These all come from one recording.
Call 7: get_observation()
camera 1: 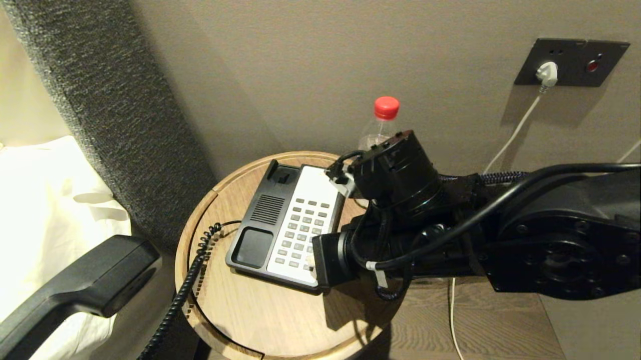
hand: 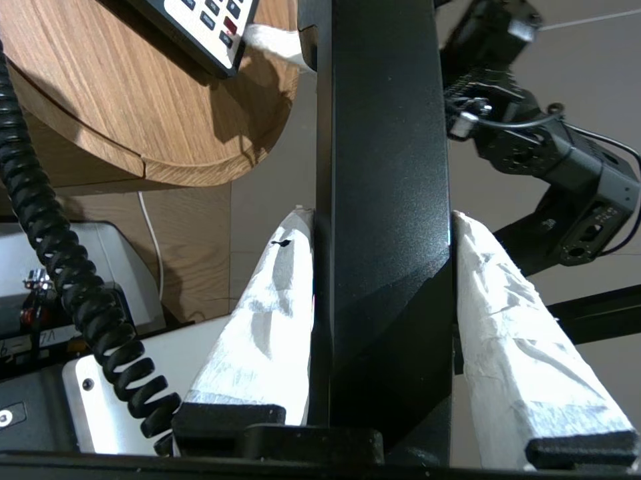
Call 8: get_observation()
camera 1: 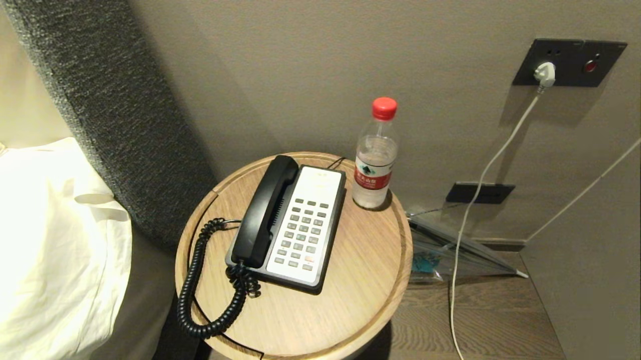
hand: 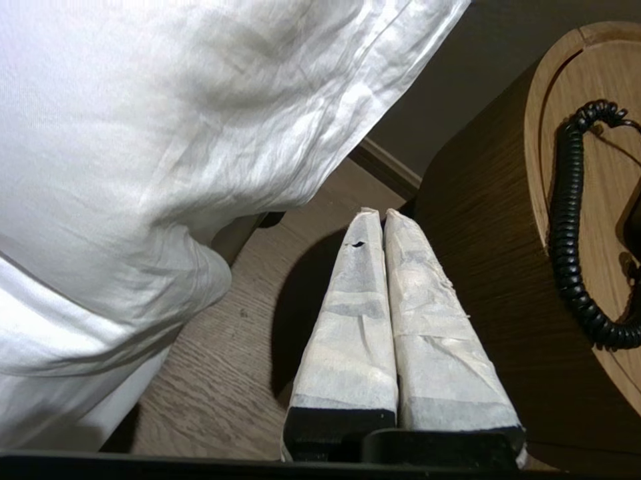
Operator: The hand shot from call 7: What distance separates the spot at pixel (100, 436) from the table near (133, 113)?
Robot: 27.7 cm
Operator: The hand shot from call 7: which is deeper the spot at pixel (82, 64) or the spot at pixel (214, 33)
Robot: the spot at pixel (214, 33)
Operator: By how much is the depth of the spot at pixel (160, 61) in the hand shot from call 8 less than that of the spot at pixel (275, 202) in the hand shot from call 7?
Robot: 109.1 cm
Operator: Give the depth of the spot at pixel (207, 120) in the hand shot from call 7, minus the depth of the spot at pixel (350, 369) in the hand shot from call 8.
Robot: 31.7 cm
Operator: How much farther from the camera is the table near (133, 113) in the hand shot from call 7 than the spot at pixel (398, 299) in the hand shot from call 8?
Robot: 23.1 cm
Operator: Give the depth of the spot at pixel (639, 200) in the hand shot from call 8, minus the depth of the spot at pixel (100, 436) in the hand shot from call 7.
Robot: -8.0 cm
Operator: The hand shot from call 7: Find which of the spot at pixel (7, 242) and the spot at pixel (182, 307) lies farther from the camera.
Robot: the spot at pixel (182, 307)
